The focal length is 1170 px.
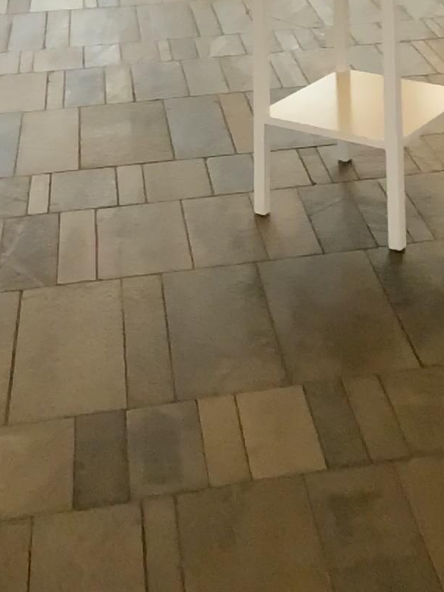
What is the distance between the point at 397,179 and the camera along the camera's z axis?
10.1 feet

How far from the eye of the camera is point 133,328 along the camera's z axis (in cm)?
292

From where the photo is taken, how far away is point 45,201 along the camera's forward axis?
3.60 metres

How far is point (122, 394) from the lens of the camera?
2.67 metres

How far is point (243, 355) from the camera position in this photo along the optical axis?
2777 mm

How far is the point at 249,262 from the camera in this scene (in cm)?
318

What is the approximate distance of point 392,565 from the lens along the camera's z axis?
2140 millimetres

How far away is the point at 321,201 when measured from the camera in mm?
3459
